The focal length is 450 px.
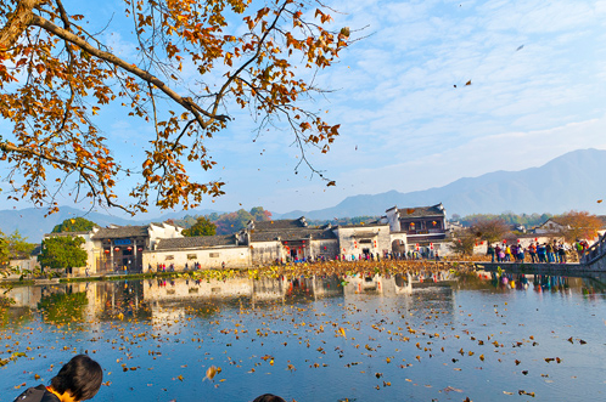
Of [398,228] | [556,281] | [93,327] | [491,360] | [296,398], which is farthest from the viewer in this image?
[398,228]

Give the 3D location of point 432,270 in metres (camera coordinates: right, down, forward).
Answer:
(12.03, 7.22, 48.67)

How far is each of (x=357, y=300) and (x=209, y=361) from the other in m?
14.2

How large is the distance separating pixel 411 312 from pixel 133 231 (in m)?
51.1

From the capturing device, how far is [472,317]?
19558 millimetres

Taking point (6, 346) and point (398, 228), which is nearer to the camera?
point (6, 346)

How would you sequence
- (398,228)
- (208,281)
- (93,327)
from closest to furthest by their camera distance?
1. (93,327)
2. (208,281)
3. (398,228)

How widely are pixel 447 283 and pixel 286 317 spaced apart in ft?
61.7

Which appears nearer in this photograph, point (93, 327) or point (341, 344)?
point (341, 344)

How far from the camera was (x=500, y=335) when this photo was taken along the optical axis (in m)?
15.7

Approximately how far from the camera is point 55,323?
18.2 metres

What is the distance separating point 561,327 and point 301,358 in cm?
993

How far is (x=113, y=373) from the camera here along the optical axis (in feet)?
36.1

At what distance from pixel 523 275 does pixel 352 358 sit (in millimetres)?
34157

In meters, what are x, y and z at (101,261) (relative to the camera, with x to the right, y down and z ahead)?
(-28.78, 8.68, 57.76)

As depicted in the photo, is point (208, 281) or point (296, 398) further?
point (208, 281)

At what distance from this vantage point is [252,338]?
15.3 metres

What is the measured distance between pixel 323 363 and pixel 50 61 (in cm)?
956

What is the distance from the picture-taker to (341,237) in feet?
220

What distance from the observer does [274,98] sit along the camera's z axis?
550 cm

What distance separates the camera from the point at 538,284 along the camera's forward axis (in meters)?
34.1

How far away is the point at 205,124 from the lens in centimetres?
577

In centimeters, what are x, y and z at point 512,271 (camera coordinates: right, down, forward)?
(1775, 657, 4494)
